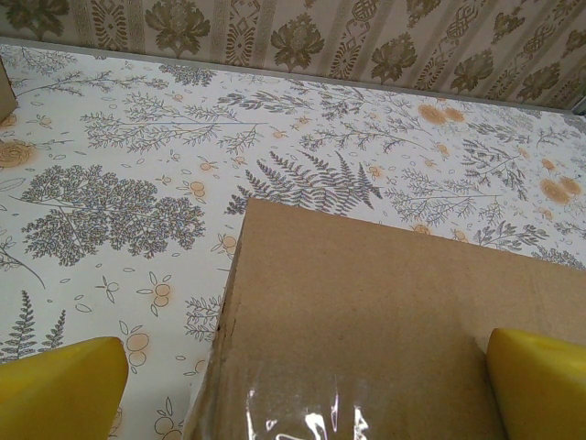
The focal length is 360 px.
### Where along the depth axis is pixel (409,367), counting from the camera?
~8.7 cm

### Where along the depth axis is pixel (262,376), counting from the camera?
~7.9 cm

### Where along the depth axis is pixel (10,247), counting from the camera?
~23.5 cm

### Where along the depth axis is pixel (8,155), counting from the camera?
~27.3 cm

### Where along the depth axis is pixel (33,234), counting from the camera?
~24.3 cm

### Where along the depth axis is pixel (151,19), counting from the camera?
~38.9 cm

